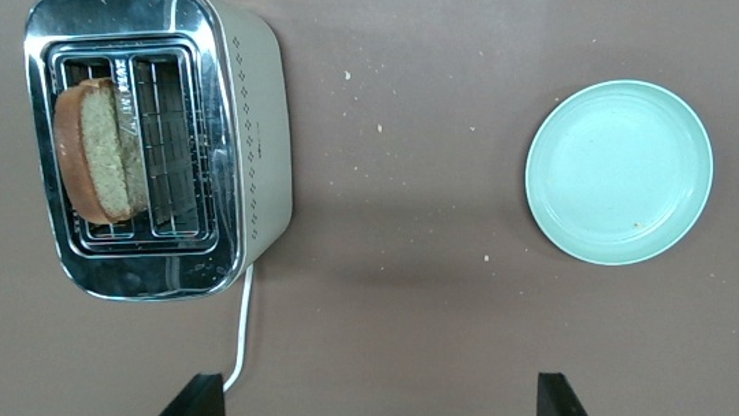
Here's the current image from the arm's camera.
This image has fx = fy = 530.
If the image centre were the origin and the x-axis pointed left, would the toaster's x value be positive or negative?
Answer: Positive.
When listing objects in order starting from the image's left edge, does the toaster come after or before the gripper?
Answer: Before.
